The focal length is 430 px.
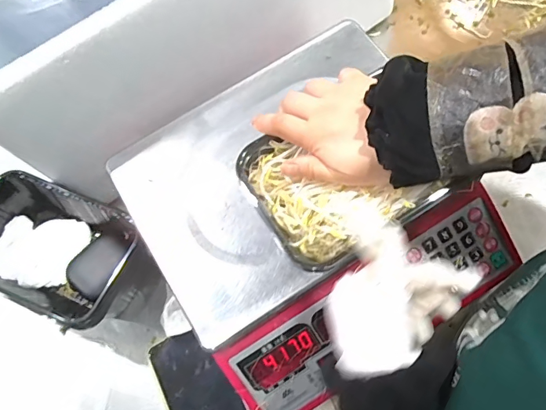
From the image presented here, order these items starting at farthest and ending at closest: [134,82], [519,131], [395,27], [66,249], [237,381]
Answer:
[395,27], [66,249], [134,82], [237,381], [519,131]

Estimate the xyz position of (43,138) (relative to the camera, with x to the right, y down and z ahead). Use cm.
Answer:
(-20.6, -5.9, 43.0)

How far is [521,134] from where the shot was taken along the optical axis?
0.835 feet

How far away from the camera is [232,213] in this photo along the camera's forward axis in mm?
405

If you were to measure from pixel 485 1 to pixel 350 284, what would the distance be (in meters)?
0.49

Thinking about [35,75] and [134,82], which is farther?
[134,82]

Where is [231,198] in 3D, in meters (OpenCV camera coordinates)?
(-0.037, -0.005, 0.412)

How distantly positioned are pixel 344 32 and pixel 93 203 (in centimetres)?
31.3

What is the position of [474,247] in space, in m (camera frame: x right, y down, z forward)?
(0.195, 0.041, 0.393)

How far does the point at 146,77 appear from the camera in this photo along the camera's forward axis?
452mm

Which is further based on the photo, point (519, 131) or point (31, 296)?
point (31, 296)

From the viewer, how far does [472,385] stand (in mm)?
225

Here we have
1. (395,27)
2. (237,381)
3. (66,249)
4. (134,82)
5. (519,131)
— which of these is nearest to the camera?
(519,131)

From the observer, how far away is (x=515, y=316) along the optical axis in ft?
0.74

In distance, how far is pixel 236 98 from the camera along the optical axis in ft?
1.46

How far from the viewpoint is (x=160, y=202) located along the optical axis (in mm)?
419

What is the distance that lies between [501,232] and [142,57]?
379 millimetres

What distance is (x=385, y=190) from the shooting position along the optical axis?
319mm

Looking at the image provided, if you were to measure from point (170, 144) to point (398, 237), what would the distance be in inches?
10.50

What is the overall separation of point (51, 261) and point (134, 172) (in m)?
0.16

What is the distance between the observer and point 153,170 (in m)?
0.44

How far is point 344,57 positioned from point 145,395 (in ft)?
1.33
